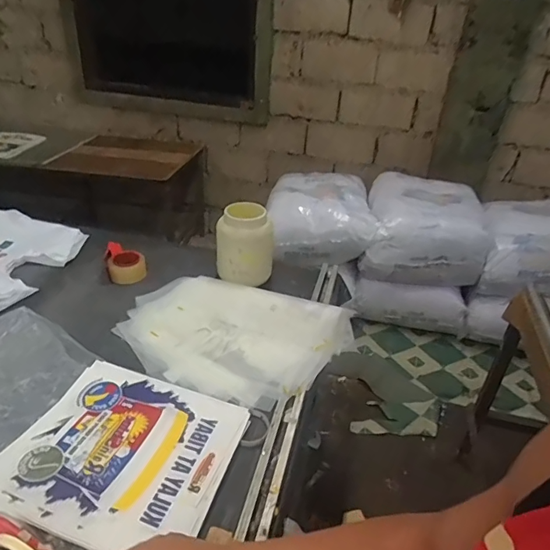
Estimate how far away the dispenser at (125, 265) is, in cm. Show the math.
Edges: (118, 243), (118, 284)
True span ≈ 12.5 cm
Span in the image = 284 − 243 = 41 px
Focal length ≈ 460 px
Depth = focal length × true span / span in the image = 460 × 12.5 / 41 = 140.2 cm
